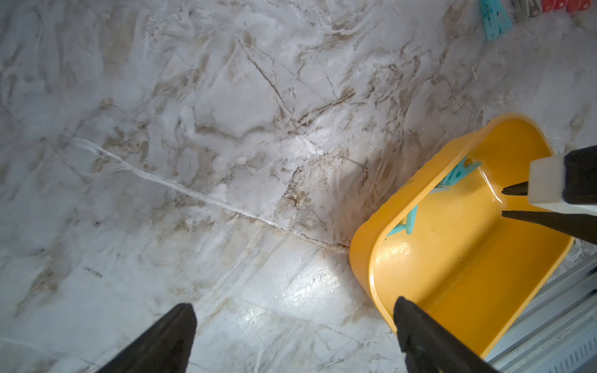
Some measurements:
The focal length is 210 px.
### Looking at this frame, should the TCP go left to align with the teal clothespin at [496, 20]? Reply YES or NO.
NO

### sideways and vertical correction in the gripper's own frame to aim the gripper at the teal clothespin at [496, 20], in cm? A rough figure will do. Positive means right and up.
[27, 16]

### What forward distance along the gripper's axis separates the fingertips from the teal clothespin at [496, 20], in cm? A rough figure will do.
29

